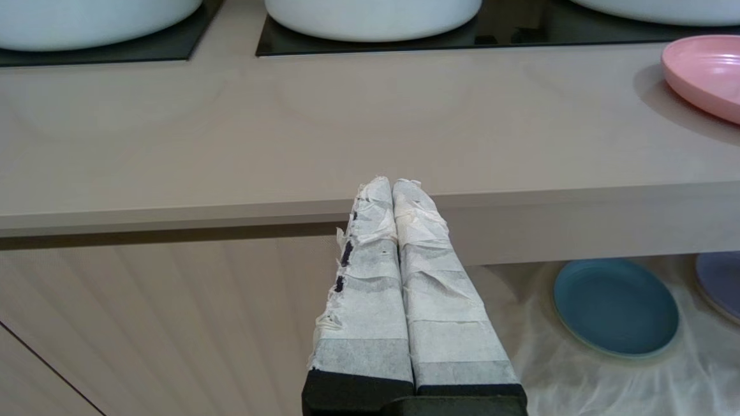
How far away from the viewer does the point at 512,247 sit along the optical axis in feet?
1.315

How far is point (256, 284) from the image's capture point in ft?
1.270

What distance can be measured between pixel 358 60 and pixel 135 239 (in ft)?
1.092

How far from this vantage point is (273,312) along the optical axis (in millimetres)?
418

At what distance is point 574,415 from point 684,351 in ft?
0.690

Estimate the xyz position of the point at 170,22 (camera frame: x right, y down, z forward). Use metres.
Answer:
(-0.284, -0.264, 0.586)

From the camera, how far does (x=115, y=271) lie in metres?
0.365

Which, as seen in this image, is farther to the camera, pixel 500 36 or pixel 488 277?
pixel 488 277

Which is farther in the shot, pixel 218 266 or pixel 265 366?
pixel 265 366

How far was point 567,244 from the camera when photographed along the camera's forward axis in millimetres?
404

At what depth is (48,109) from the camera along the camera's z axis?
0.438m

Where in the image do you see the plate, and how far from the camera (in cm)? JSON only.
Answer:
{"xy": [712, 76], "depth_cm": 49.3}

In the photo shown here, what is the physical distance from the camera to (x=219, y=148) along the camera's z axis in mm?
381

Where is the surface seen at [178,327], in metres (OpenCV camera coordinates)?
(-0.201, 0.126, 0.427)

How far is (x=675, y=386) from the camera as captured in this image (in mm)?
685

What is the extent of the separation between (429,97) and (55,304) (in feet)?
1.416

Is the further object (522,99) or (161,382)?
(161,382)

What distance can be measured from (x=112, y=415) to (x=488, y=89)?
2.148 feet
